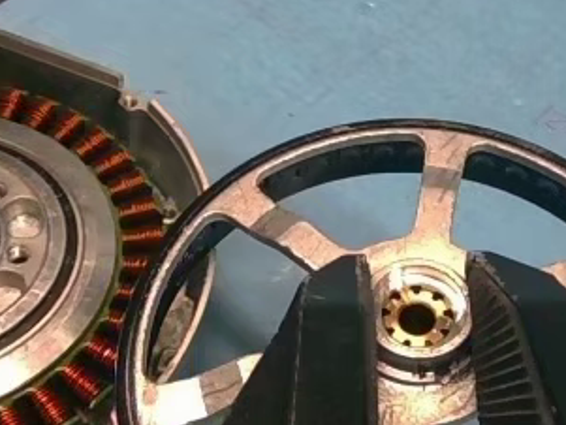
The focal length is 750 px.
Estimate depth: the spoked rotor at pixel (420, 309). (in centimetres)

Around 10 cm

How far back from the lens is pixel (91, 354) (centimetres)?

Around 14 cm

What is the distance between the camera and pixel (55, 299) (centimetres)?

Around 14 cm

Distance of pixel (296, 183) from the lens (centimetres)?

Around 11 cm

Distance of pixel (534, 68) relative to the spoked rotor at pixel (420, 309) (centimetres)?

Around 19 cm

